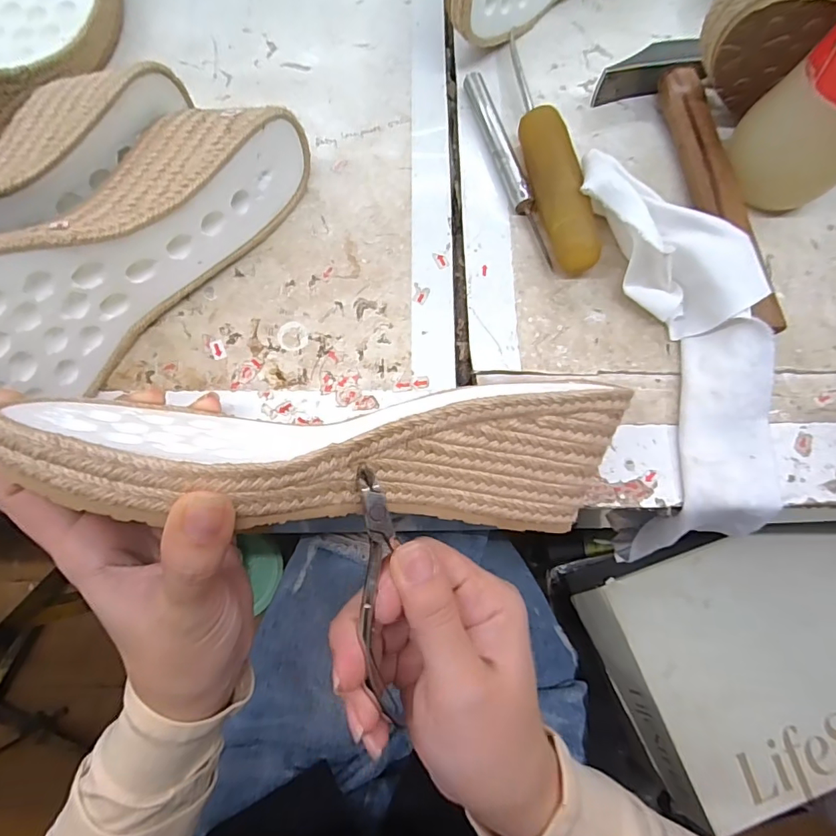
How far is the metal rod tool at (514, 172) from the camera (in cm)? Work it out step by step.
Edge pixels: (470, 72), (553, 269)
True size across the line of sight ≈ 13.2 cm
Size in the image = √((553 − 470)² + (269 − 72)²) = 214 px
Focal length ≈ 480 px
Distance = focal length × true size ÷ size in the image = 480 × 13.2 ÷ 214 = 29.6 cm
